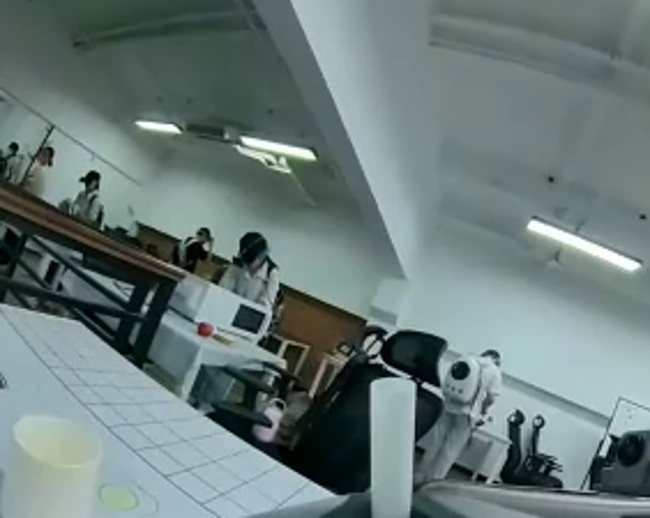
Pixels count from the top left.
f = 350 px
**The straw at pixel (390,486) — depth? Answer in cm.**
7.4

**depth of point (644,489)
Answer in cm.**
9.9

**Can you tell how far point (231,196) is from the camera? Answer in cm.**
559.9

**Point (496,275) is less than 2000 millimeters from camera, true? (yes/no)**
no

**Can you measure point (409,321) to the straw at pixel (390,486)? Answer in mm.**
4402

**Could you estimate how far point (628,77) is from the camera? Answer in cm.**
179.9

